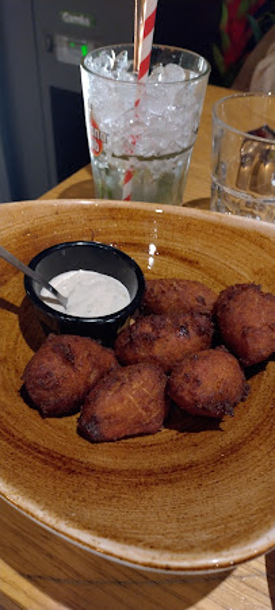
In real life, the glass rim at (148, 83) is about 8.3 centimeters long.
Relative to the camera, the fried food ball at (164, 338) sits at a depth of 40.1 centimeters.
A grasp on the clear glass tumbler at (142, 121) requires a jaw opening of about 7.2 centimeters.
